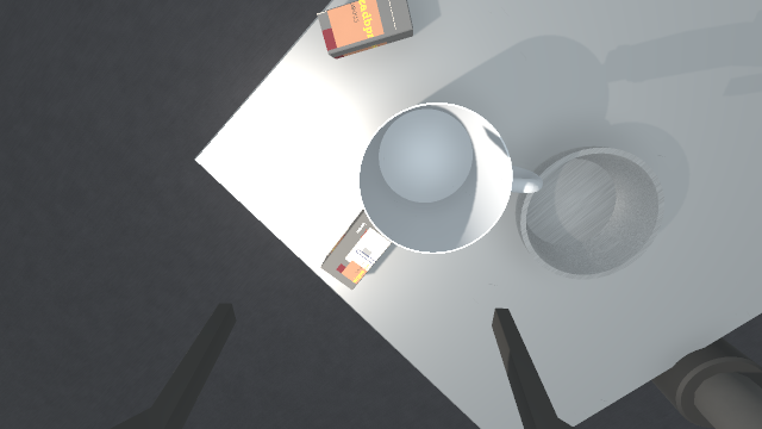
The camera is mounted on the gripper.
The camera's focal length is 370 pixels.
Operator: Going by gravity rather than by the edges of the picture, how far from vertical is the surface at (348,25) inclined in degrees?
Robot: 90°.
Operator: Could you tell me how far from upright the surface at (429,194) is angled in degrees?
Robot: 89°.
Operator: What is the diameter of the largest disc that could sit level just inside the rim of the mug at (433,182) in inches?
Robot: 4 inches.
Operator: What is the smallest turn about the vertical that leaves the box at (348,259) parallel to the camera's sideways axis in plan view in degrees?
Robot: 53°.
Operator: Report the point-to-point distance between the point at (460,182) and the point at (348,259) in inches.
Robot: 5 inches.
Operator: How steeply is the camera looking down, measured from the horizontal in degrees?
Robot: 73°.
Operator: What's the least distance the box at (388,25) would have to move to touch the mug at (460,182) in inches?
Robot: 2 inches.
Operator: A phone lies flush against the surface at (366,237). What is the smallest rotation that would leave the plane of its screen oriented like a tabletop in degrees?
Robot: 0°.
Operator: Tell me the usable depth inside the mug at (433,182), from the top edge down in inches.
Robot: 5 inches.
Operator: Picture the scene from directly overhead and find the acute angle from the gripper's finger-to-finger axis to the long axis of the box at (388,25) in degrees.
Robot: 15°.
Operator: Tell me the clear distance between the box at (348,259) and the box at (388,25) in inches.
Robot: 5 inches.
